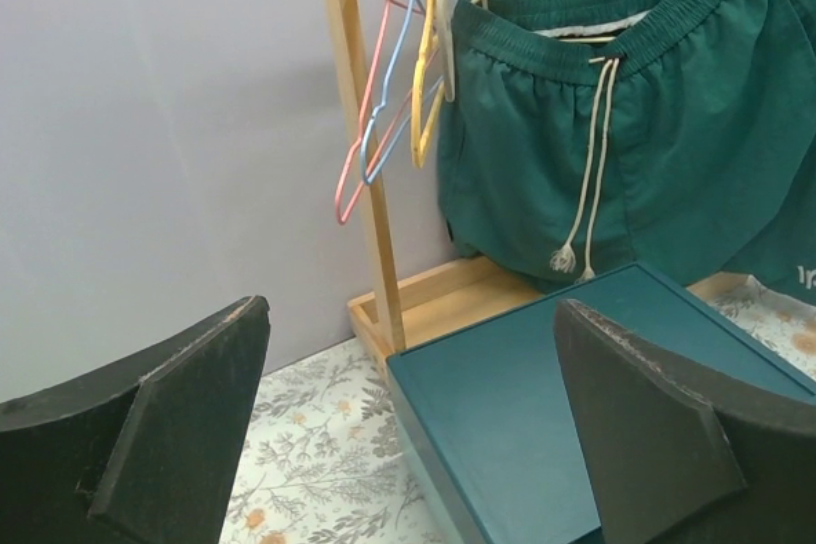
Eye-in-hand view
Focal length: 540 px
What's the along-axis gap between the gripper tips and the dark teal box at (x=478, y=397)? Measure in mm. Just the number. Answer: 127
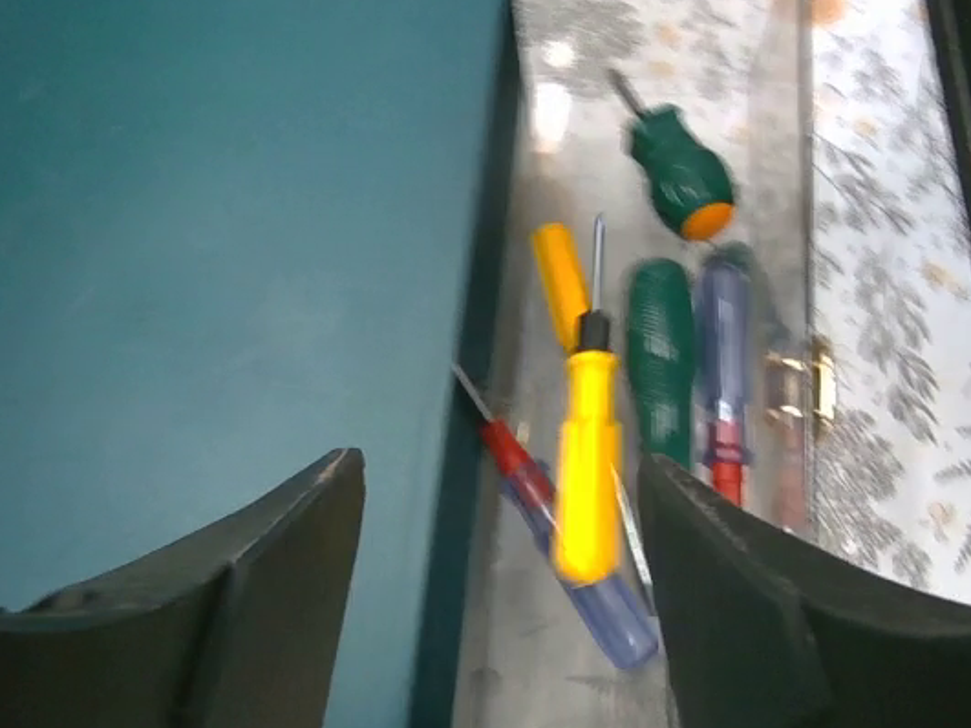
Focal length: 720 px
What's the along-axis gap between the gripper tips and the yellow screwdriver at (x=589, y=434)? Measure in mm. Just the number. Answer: 72
